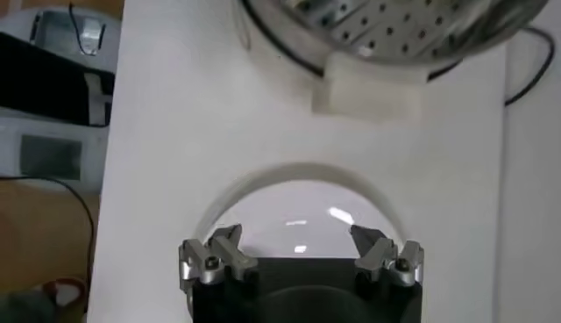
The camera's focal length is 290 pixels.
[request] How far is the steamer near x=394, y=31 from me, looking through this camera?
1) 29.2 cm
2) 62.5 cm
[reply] 1
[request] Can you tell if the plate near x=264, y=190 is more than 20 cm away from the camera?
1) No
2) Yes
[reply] 2
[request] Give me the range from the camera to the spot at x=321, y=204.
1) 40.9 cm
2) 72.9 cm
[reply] 1
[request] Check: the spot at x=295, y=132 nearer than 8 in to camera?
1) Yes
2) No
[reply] 2
